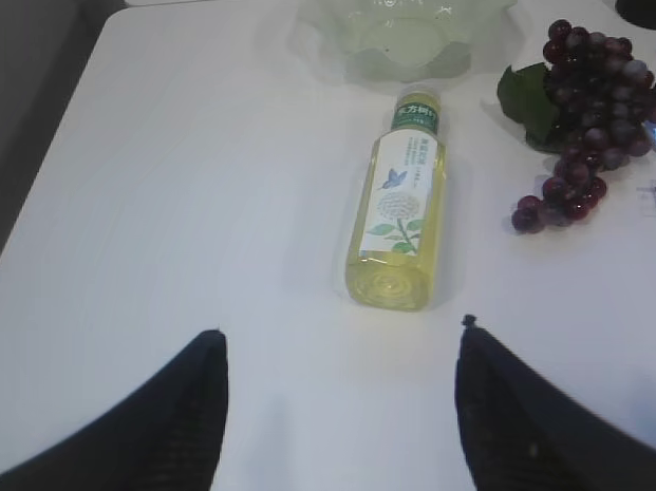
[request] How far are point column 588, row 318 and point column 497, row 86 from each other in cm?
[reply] about 26.0 cm
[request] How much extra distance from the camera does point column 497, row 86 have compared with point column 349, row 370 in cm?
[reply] about 15.6 cm
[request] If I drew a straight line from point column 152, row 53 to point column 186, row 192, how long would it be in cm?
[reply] about 23.4 cm
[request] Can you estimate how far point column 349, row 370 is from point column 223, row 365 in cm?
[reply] about 25.8 cm
